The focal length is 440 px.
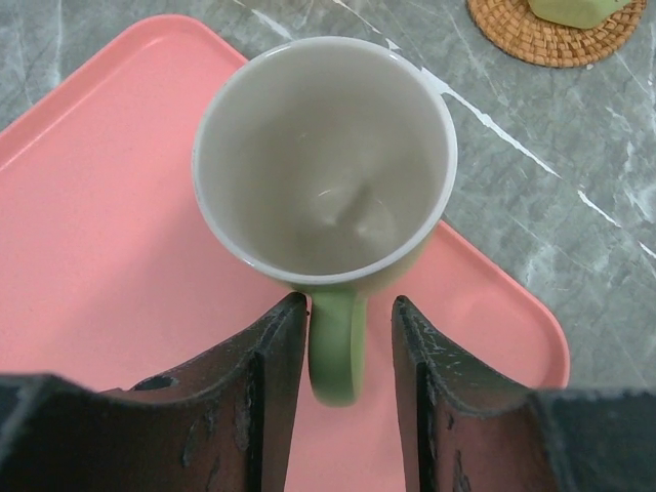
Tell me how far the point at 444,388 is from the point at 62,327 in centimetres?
22.6

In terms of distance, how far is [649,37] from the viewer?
0.812 ft

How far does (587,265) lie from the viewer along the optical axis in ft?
0.715

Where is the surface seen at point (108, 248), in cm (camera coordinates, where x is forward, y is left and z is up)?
(24.4, 11.6, -0.1)

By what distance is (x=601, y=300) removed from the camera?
0.213 meters

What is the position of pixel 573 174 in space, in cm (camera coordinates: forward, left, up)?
(23.1, -13.5, 3.9)

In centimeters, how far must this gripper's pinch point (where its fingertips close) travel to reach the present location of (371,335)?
7.6

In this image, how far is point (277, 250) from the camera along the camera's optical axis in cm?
16.8

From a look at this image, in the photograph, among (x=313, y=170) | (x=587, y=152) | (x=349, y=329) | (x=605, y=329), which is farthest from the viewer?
(x=587, y=152)

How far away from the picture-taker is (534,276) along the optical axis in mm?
220

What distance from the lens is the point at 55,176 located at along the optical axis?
25.8 centimetres

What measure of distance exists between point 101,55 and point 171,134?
65mm

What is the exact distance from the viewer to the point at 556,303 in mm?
215

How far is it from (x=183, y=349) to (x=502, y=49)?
24.4 centimetres

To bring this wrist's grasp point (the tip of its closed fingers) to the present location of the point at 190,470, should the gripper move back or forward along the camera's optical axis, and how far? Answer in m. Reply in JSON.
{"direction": "back", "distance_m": 0.090}

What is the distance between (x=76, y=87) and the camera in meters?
0.266

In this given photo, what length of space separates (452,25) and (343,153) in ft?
0.475

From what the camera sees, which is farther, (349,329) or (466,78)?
(466,78)

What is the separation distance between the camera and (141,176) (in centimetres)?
25.3

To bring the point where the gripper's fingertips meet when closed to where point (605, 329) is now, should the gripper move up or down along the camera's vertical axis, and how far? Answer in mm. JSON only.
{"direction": "down", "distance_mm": 23}

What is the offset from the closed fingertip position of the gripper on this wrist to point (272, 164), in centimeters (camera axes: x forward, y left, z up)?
(1.8, 2.7, 4.9)

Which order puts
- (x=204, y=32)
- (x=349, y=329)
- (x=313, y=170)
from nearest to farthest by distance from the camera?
(x=349, y=329) < (x=313, y=170) < (x=204, y=32)

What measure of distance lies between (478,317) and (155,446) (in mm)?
188

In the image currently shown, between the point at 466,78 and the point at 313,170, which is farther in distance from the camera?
the point at 466,78

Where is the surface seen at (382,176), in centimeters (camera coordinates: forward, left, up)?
(18.1, -2.3, 2.8)

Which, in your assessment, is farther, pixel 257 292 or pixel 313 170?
pixel 257 292

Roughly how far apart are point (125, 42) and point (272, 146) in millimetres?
168
